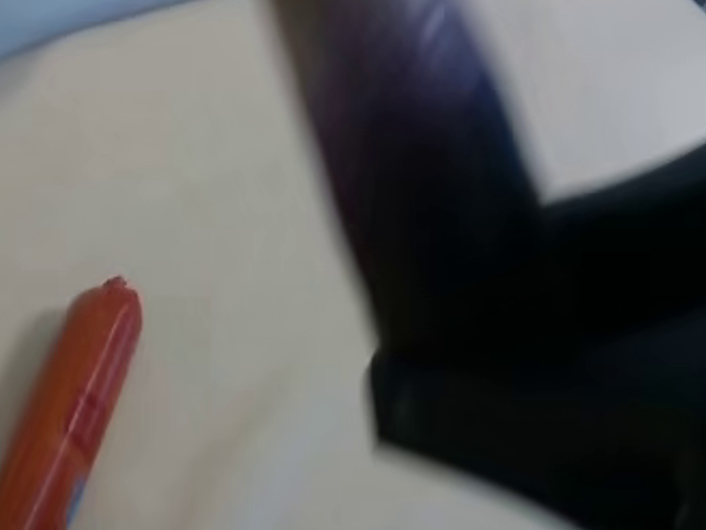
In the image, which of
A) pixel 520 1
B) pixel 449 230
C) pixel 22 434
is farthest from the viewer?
pixel 520 1

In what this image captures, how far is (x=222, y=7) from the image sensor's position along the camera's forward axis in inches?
24.47

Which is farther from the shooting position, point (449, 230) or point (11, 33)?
point (11, 33)

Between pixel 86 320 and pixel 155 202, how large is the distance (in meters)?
0.087

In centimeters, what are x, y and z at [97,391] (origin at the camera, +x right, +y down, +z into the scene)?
(-8.6, 4.2, 43.5)

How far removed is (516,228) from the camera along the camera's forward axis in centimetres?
19.2

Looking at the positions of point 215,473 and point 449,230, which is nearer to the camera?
point 449,230

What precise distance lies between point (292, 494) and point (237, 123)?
0.185 metres

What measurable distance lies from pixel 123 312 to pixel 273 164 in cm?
13.4

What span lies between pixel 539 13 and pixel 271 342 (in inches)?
12.04

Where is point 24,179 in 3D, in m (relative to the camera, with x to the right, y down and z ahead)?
(-0.127, -0.033, 0.508)

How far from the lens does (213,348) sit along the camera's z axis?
49.1cm

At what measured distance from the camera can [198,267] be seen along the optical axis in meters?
0.515

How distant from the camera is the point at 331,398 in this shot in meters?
0.499

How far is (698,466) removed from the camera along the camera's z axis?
18.1 cm

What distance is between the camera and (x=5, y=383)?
44.6cm

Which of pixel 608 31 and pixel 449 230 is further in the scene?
pixel 608 31

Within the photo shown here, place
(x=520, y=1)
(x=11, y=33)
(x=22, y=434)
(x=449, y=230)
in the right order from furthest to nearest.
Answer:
(x=520, y=1) > (x=11, y=33) > (x=22, y=434) > (x=449, y=230)

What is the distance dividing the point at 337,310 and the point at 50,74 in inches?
6.15

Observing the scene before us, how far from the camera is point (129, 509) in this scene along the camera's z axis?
434 millimetres

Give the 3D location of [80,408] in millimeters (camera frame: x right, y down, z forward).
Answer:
(-90, 47, 427)

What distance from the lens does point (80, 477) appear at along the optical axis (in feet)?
1.365

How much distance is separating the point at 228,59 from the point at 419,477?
0.221 metres
